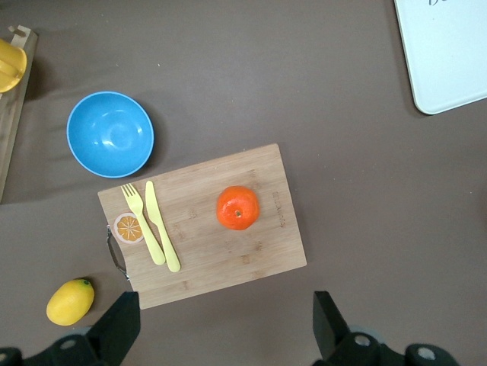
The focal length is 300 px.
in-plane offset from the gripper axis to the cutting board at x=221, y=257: left by 3.6 centimeters, then down by 10.2 centimeters
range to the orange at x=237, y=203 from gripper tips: 30.7 centimeters
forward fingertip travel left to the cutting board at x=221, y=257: 37.5 centimeters
